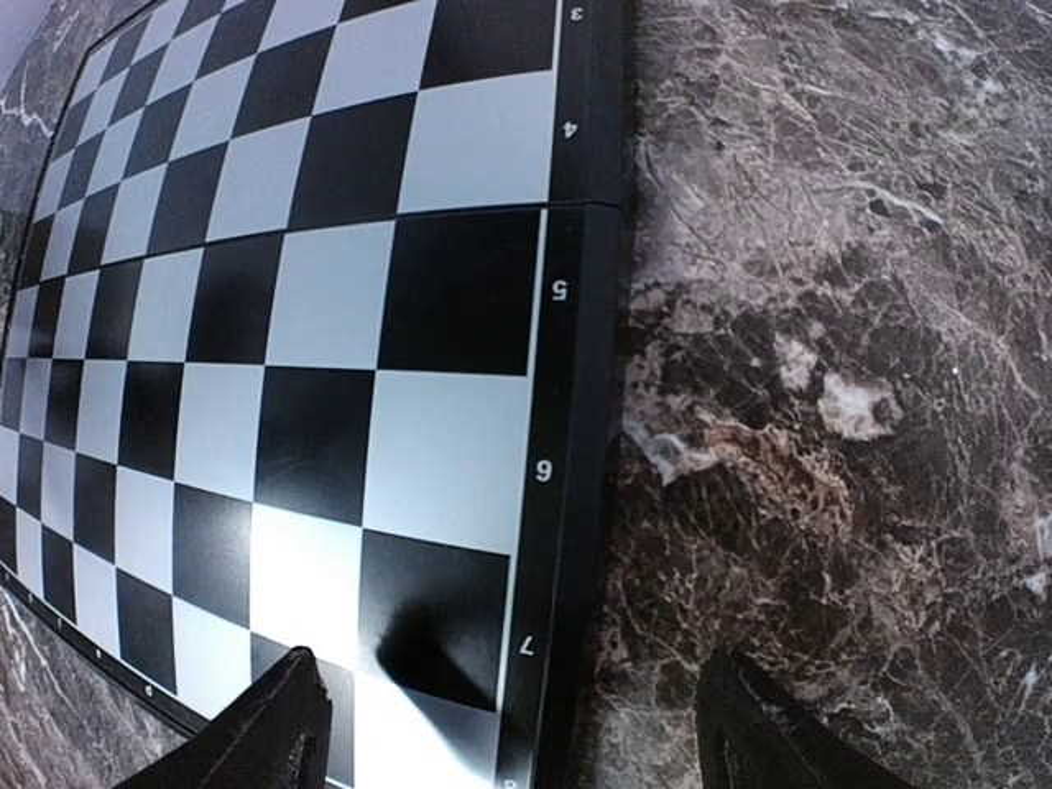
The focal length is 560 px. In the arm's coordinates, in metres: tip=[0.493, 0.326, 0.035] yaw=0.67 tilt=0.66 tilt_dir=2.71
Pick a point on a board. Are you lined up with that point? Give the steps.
Board: pixel (308, 332)
Going straight down, the gripper lands at: (512, 681)
Error right in the image ≈ -0.046 m
Error up in the image ≈ 0.069 m
Image right, in the arm's axes = (cos(yaw), sin(yaw)) = (cos(0.67), sin(0.67)) = (0.784, 0.621)
Image up, in the arm's axes = (-sin(yaw), cos(yaw)) = (-0.621, 0.784)
Move = error right * image right + error up * image up = -0.046 * (0.784, 0.621) + 0.069 * (-0.621, 0.784) = (-0.079, 0.026) m
Goal = tip + move = (0.493, 0.326) + (-0.079, 0.026) = (0.414, 0.352) m
Distance to move = sqrt((-0.079)^2 + 0.026^2) = 0.083 m
Lined up (within 0.02 m)? 0.083 >= 0.02, so no
